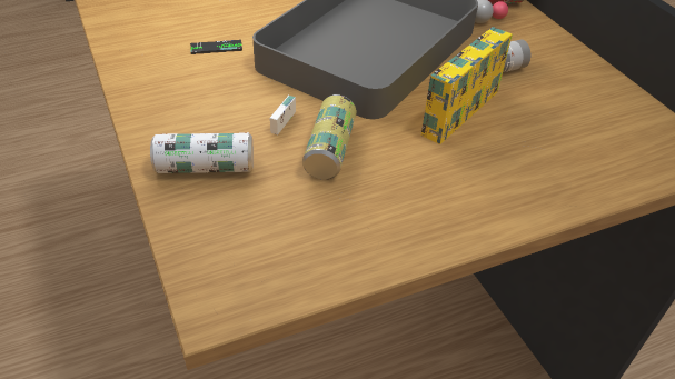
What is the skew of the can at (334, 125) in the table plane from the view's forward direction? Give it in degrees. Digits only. 9
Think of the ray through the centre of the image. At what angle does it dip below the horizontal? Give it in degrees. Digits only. 43
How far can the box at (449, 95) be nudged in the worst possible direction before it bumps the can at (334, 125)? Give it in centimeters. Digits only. 9.9
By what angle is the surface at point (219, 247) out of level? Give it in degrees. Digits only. 0
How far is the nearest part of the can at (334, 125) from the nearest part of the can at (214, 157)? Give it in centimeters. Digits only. 6.8
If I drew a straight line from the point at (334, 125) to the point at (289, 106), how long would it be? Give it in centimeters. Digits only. 10.6
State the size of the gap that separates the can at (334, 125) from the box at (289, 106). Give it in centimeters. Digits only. 4.5
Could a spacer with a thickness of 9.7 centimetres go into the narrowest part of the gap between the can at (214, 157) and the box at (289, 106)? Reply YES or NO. NO
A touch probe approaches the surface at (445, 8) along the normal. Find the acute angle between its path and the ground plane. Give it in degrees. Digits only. 0
